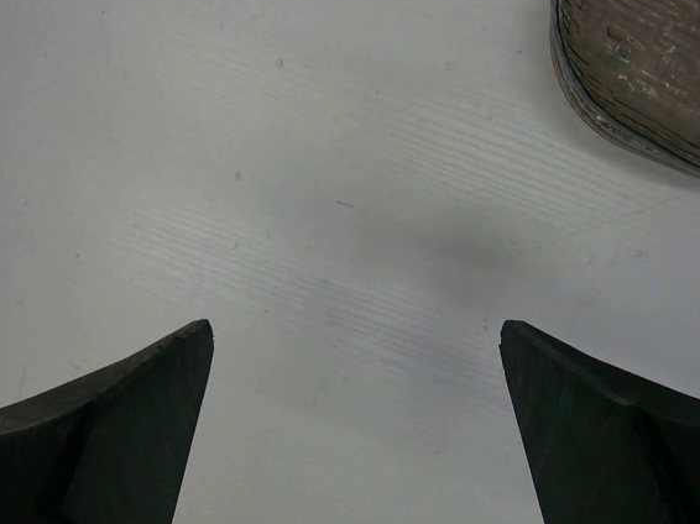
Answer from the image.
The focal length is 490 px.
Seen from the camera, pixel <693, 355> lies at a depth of 23 cm.
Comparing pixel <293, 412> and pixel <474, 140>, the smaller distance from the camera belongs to pixel <474, 140>.
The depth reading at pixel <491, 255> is 25 cm.
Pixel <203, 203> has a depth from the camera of 27 cm.
